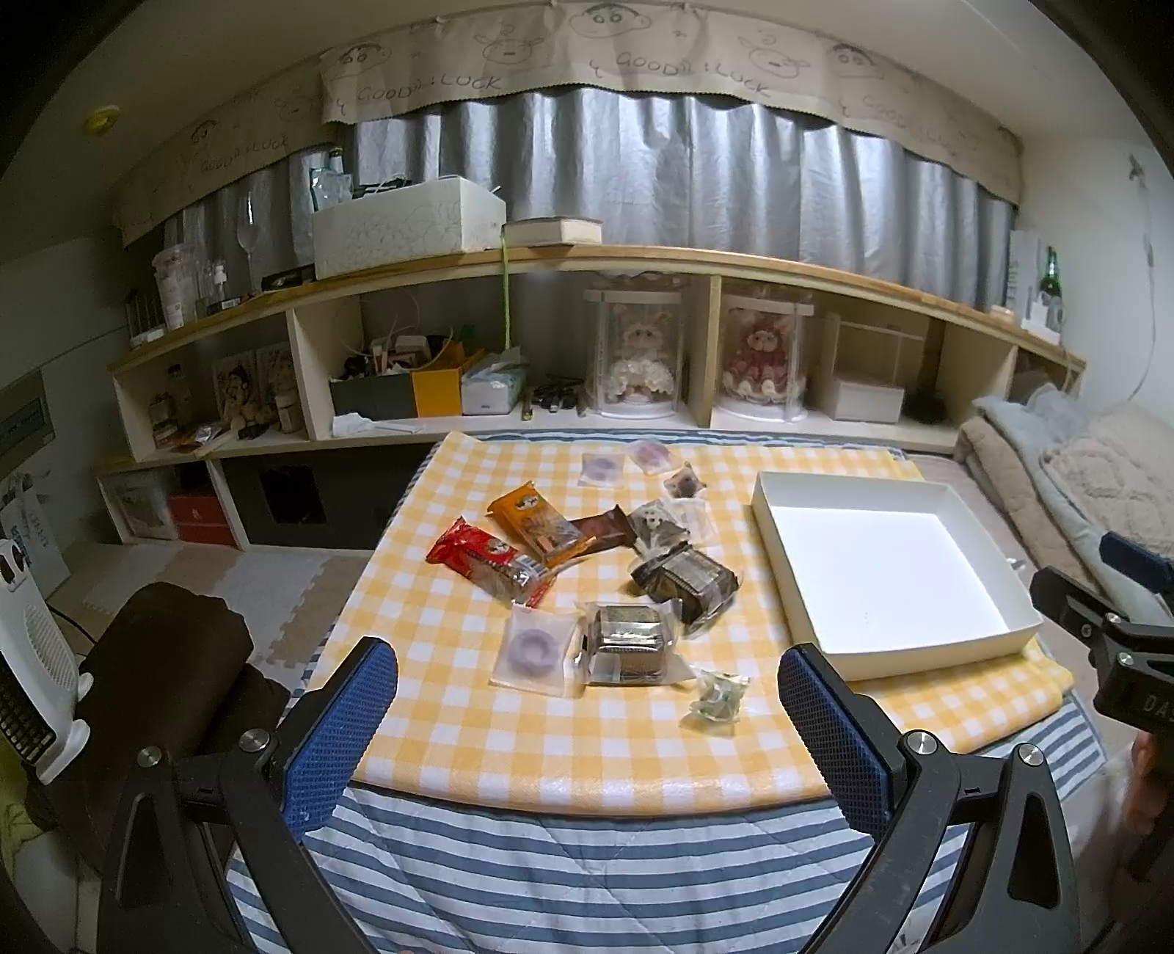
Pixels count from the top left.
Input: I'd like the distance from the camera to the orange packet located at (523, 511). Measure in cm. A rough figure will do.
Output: 51 centimeters
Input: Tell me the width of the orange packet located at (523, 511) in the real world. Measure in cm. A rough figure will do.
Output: 5 centimeters
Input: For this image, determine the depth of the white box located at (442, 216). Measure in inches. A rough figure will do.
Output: 22 inches
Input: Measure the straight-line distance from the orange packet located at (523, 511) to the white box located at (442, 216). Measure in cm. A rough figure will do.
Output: 44 centimeters
